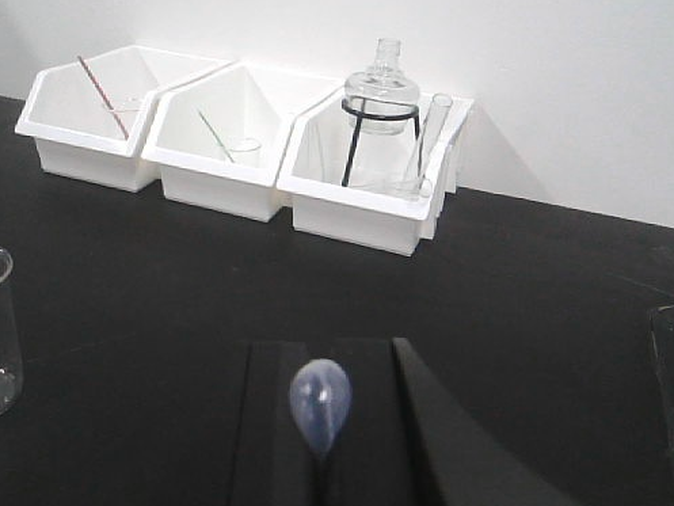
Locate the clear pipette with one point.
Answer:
[320, 403]

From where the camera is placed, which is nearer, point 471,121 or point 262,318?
point 262,318

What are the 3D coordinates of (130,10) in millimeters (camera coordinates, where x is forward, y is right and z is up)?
(888, -280, 331)

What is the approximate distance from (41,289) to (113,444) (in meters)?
0.20

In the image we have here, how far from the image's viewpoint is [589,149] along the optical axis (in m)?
0.77

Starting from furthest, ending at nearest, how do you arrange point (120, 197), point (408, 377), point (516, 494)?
point (120, 197)
point (408, 377)
point (516, 494)

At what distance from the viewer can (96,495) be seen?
1.288 feet

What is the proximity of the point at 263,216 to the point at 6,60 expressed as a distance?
22.53 inches

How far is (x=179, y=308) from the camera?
22.08 inches

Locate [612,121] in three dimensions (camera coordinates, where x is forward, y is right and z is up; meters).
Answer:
(0.749, 0.307, 0.147)

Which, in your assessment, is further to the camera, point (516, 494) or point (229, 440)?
point (229, 440)

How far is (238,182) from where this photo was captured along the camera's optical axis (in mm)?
682

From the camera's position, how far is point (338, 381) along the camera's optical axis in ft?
0.33

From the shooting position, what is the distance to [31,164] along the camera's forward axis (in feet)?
2.63

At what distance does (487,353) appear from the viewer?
0.54 meters

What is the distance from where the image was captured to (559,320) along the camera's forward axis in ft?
1.94

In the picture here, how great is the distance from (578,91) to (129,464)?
0.60 meters

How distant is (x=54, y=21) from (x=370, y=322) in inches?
27.23
